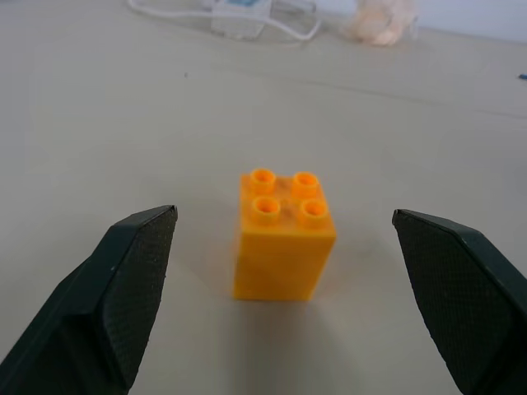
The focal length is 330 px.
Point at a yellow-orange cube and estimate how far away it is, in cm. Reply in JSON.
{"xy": [285, 234], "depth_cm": 10.4}
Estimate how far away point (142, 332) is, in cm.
7.2
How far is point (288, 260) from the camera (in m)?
0.111
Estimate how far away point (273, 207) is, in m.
0.111
